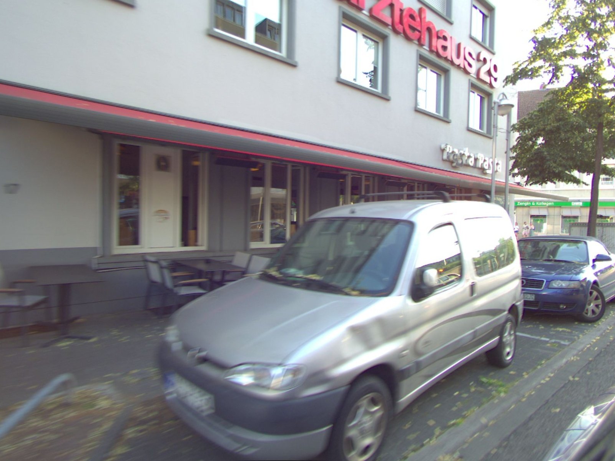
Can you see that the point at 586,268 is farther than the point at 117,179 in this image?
Yes

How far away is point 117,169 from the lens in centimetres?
581

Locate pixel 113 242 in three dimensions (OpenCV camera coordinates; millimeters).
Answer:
(-2979, 183, 5669)

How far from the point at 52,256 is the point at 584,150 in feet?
44.7

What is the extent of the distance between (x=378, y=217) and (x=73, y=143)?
449 cm

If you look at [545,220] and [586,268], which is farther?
[545,220]

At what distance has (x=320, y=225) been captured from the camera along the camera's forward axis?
358 cm

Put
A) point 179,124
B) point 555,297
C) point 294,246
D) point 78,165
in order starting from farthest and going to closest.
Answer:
point 555,297, point 78,165, point 179,124, point 294,246

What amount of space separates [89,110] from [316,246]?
8.51ft

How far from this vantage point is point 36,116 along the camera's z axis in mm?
3333

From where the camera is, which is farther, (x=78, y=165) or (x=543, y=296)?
(x=543, y=296)

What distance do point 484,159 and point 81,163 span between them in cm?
1299

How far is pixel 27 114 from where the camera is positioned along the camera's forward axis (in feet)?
10.7

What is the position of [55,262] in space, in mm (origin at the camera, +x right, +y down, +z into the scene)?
(-3508, 423, 5107)

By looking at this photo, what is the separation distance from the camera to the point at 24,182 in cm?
482

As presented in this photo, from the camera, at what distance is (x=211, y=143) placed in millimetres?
4553

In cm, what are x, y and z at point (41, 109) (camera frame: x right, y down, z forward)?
(-243, -106, 333)

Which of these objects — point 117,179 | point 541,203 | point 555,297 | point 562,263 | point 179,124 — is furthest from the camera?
point 541,203

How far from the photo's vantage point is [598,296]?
651 centimetres

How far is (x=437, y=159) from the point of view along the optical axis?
12.2 meters

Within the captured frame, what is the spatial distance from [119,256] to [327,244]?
3.88 m

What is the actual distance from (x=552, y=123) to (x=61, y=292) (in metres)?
12.7

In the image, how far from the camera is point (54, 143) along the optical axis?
16.5 feet
